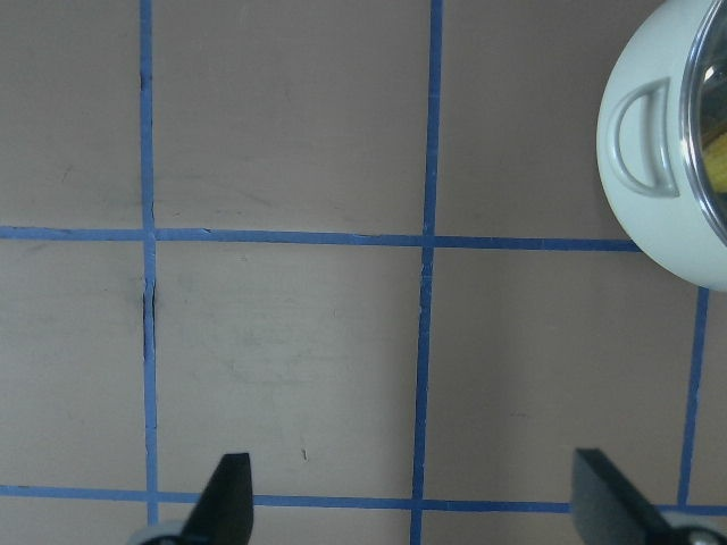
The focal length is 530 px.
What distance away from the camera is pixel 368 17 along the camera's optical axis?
426mm

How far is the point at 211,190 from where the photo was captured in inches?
17.38

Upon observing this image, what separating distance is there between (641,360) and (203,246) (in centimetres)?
39.0

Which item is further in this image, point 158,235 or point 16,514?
point 16,514

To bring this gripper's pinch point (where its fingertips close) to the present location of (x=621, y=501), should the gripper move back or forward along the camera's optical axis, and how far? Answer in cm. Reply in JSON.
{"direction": "back", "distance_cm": 4.3}

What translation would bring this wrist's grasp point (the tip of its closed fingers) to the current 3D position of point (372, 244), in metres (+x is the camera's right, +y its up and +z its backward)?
(-0.009, 0.081, -0.286)

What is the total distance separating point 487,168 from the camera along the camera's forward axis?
1.440ft

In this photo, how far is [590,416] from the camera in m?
0.462

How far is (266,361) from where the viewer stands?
45.7cm

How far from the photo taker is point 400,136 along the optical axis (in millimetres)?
436

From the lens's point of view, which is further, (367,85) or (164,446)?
(164,446)

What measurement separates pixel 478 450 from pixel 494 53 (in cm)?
33.8

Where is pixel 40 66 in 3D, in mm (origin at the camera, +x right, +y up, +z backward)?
(-271, 169, -431)

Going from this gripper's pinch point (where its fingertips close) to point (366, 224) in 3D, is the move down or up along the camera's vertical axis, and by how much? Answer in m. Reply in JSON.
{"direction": "up", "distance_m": 0.099}

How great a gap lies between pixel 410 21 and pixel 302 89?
10.3 centimetres

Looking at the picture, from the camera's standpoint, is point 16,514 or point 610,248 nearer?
point 610,248

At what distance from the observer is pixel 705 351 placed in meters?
0.456

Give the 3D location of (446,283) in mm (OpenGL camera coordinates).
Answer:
(67, -10, -449)

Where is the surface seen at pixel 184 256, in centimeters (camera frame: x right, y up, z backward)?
(-15.7, 1.3, -44.8)

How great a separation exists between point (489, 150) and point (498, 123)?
0.023 meters

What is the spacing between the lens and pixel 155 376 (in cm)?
45.9

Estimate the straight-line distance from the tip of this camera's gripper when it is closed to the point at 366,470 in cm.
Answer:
33.0

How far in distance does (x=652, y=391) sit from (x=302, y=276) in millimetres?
321

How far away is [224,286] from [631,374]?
0.361m

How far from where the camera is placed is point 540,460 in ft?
1.530
